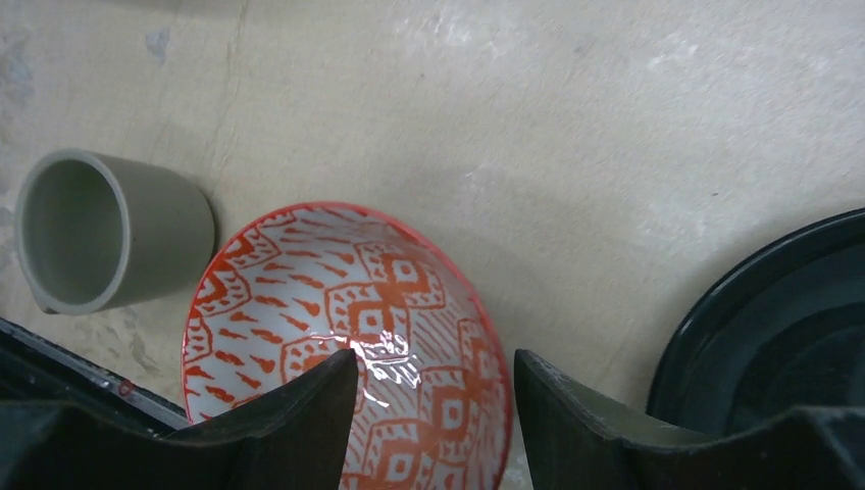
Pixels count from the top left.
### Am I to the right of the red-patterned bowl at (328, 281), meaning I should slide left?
Yes.

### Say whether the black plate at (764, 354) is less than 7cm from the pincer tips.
No.

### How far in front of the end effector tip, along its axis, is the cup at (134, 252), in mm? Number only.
41

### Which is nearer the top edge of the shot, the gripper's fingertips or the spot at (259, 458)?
The gripper's fingertips.

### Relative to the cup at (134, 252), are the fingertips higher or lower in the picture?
Lower.

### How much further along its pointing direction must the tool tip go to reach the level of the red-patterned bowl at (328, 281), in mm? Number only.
40

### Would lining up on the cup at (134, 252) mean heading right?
No.

